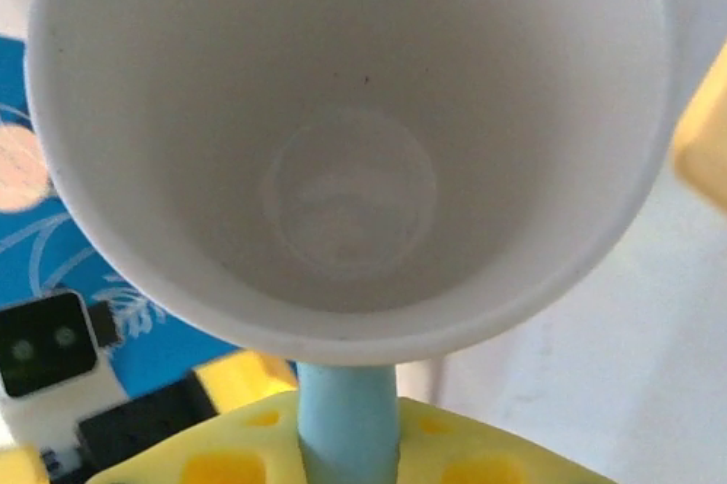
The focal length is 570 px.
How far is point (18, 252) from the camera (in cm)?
67.9
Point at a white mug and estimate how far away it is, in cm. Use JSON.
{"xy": [353, 110], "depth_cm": 14.0}
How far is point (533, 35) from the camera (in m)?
0.10
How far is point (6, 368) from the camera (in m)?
0.25
